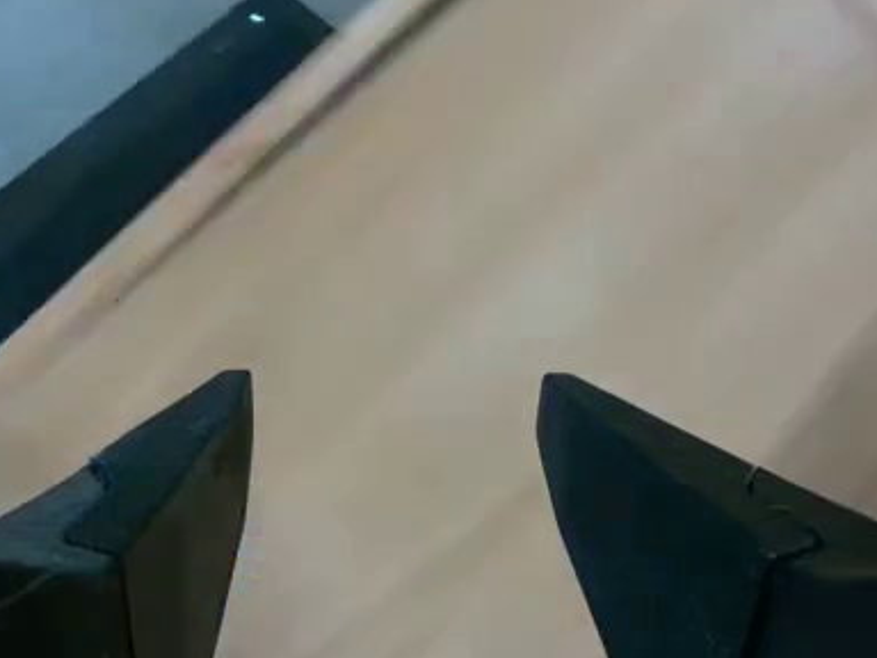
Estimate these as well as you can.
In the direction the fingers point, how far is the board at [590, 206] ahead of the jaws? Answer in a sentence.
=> Projected onto the approach axis, the distance from the fingertips to the board at [590, 206] comes to 16.1 cm.
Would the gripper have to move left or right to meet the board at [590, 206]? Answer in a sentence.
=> The lateral correction needed for the board at [590, 206] is to the right.
